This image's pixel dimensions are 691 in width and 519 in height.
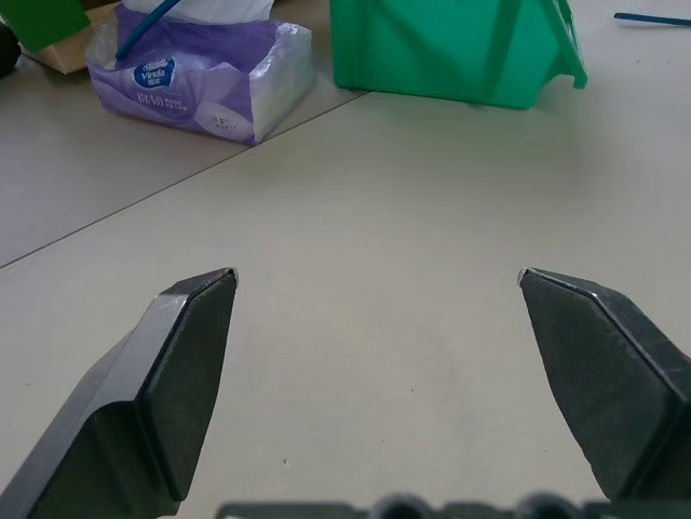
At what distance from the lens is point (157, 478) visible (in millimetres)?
67

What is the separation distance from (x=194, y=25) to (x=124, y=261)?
149 mm

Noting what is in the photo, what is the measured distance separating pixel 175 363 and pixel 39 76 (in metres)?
0.347

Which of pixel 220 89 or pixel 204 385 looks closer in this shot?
pixel 204 385

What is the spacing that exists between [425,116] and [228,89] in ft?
0.420

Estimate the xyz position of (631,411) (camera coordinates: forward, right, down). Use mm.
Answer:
(67, 46, 24)

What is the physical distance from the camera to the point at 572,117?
0.282 metres

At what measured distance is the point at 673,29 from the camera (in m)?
0.372

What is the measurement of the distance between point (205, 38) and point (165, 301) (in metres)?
0.228

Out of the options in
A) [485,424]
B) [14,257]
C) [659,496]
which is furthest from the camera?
[14,257]

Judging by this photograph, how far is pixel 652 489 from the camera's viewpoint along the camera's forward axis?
6.5cm

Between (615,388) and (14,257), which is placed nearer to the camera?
(615,388)

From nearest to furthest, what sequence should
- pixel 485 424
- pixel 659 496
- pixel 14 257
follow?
1. pixel 659 496
2. pixel 485 424
3. pixel 14 257

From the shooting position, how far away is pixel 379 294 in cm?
18.6

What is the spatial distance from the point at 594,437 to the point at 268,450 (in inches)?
4.01

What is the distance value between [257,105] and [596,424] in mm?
224

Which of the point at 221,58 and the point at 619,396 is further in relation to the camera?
the point at 221,58

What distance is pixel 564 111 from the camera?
0.940 feet

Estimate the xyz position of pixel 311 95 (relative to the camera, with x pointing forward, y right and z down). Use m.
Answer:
(0.296, -0.024, -0.116)

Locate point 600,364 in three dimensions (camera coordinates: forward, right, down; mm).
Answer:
(75, 45, 18)

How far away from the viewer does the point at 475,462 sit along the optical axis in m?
0.139

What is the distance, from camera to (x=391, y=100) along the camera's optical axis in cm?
29.5

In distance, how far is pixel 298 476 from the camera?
13.7 cm
